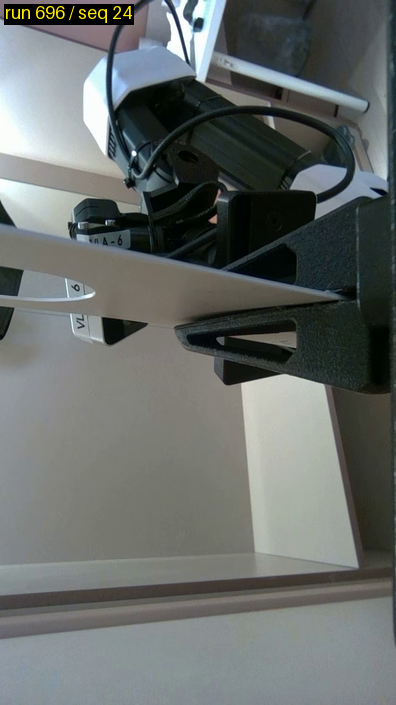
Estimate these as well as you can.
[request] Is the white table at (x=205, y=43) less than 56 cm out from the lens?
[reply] nope
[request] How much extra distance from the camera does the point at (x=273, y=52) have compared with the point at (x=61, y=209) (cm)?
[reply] Depth difference is 42.3 cm.
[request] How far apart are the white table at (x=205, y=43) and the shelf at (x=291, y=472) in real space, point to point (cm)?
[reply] Close to 121.2 cm.
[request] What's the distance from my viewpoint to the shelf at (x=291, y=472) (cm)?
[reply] Depth: 90.5 cm.
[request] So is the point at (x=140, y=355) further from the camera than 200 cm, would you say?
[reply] nope
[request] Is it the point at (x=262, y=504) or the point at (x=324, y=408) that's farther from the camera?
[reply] The point at (x=262, y=504) lies farther out.
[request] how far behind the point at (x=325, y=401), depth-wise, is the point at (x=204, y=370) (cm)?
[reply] It's 37.2 cm deeper.
